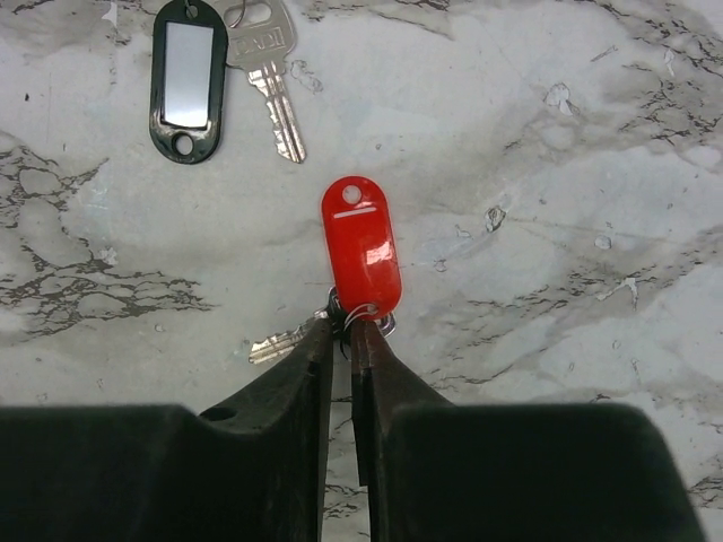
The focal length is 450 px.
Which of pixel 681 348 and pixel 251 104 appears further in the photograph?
pixel 681 348

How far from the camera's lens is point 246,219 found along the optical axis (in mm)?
149

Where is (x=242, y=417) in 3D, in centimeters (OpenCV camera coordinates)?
(-1.9, 2.3, 7.0)

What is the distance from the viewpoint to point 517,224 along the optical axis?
156 mm

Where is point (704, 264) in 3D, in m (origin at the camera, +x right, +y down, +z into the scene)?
(0.127, -0.003, 0.163)

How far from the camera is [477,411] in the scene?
0.113 ft

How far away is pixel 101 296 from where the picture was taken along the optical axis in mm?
149

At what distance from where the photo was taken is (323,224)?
0.493 feet

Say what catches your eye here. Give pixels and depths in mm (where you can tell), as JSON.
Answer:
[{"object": "bench", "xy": [565, 169], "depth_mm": 154}, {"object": "little wire ring", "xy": [354, 312]}, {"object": "red tag", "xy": [362, 251], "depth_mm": 150}, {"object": "black tag", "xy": [189, 77], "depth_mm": 138}]

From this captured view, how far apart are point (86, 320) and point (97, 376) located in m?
0.020

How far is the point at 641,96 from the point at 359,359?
134 millimetres

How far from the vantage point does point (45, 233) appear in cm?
14.4

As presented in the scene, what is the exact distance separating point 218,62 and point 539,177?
0.368ft

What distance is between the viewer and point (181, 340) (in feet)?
0.503

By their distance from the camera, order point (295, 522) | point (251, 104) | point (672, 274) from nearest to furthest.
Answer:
point (295, 522) → point (251, 104) → point (672, 274)

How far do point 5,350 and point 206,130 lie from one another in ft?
0.334

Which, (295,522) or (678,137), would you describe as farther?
(678,137)

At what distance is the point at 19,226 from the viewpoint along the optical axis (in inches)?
5.65
